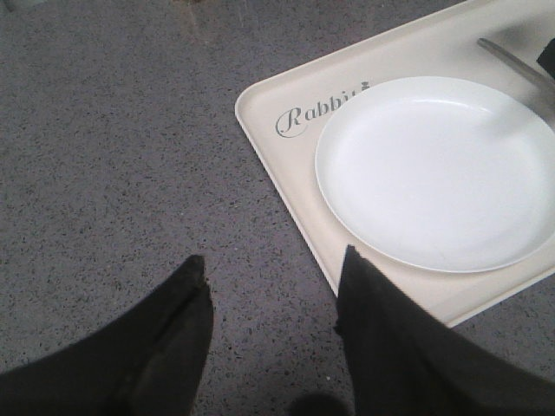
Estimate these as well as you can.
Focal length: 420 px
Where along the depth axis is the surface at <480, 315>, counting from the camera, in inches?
Approx. 10.9 in
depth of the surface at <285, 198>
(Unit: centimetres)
Approx. 33.1 cm
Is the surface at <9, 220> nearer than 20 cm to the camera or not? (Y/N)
N
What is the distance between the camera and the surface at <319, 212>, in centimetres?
Approx. 33.1 cm
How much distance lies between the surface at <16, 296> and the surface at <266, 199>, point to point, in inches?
Approx. 7.9 in
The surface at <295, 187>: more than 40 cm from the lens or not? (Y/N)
N
